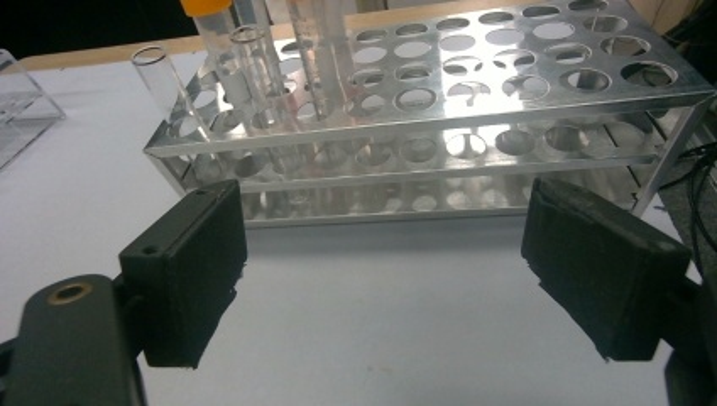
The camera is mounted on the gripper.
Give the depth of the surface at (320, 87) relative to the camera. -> Maybe 183 mm.
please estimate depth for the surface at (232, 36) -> The surface at (232, 36) sits about 168 mm away.
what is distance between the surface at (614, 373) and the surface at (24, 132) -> Around 509 mm, point to point.
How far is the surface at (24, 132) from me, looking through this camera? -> It's roughly 367 mm from the lens.
